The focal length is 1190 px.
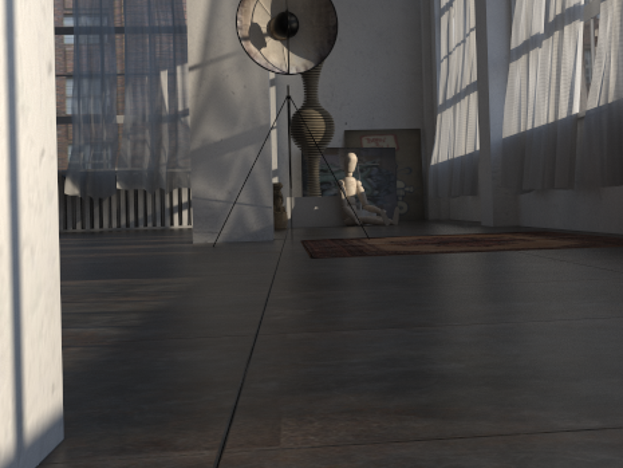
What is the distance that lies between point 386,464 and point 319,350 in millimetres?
904

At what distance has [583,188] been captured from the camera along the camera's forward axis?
27.8 feet

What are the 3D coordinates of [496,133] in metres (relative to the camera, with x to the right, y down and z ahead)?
(1.75, -0.95, 11.12)

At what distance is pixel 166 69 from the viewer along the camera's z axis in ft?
57.8

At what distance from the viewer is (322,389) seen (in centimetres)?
158

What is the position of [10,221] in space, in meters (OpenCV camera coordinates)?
(-0.27, -0.01, 1.11)

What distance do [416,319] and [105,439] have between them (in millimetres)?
1222

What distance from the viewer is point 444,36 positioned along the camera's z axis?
16.0 meters

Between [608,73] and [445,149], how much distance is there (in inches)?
318

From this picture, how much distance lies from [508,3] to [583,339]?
953 cm

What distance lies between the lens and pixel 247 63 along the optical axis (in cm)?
901

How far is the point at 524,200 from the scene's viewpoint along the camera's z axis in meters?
10.7

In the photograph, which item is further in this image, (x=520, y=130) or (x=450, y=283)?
(x=520, y=130)

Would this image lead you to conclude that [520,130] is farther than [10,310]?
Yes

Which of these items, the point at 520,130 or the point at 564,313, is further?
the point at 520,130

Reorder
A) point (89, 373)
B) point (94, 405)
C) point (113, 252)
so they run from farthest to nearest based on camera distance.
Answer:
1. point (113, 252)
2. point (89, 373)
3. point (94, 405)

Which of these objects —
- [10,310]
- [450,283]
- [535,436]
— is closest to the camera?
[10,310]

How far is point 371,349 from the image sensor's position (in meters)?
1.99

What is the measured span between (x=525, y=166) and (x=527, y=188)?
21cm

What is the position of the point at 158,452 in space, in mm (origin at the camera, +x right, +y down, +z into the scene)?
(-149, 217, 1229)

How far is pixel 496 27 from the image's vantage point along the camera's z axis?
437 inches

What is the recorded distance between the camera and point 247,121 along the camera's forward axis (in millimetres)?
9018

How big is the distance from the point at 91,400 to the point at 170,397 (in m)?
0.10
